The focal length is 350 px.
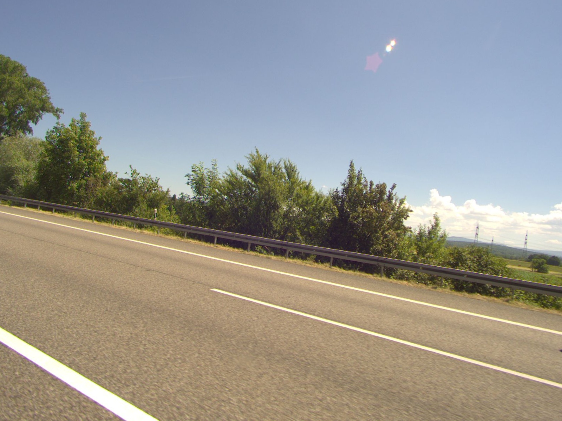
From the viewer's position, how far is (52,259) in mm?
8012

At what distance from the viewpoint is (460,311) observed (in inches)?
322

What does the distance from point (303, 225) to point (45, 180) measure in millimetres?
24306

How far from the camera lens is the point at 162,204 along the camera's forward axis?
81.4 feet

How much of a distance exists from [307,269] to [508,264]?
8.21 meters

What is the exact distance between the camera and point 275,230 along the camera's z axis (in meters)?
17.9

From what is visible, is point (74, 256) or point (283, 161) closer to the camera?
point (74, 256)

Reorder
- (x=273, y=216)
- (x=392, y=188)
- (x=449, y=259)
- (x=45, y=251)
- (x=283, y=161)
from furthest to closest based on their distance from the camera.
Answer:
(x=283, y=161)
(x=273, y=216)
(x=392, y=188)
(x=449, y=259)
(x=45, y=251)

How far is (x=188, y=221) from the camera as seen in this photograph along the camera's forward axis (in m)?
19.8

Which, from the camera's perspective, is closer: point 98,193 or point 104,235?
point 104,235

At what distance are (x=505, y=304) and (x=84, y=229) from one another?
17.1m

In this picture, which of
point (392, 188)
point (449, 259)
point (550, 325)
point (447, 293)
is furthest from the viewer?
point (392, 188)

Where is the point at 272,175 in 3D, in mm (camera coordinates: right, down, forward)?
(-485, -1927, 20088)

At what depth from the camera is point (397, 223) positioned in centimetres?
1636

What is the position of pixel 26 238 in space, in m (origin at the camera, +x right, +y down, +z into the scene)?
(-8.05, 0.85, 10.79)

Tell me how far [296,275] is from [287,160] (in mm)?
10476

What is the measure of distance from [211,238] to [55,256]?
11.9m

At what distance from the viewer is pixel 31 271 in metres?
6.45

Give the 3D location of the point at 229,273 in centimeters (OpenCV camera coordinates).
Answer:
(-139, 163, 927)

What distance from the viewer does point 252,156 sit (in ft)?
62.1

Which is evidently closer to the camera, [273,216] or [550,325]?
[550,325]

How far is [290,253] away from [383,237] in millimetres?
4761

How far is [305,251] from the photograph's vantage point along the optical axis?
552 inches
